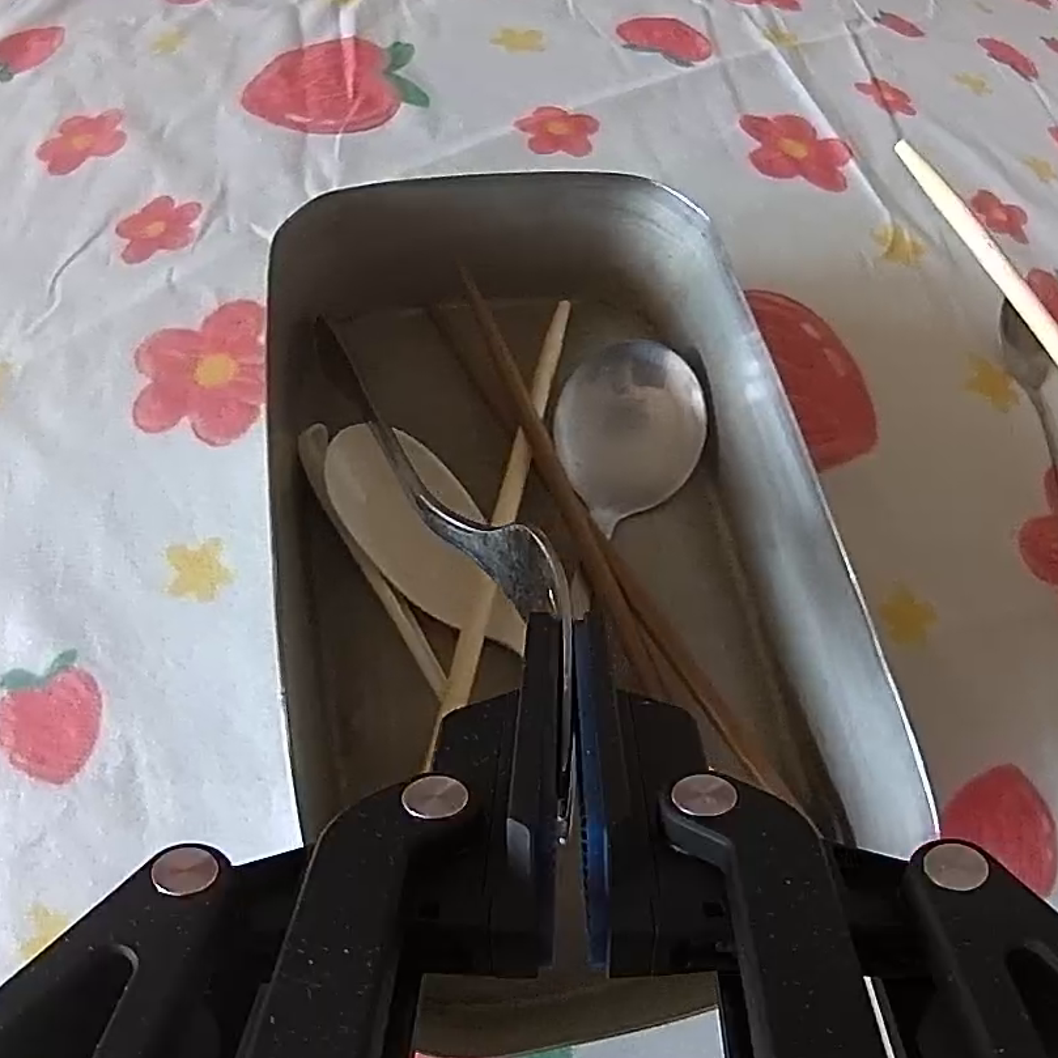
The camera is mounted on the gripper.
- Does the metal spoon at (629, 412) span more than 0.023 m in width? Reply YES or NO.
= YES
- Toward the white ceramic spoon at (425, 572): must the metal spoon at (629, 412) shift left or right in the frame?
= left
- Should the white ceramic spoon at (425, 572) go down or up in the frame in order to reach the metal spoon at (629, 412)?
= up
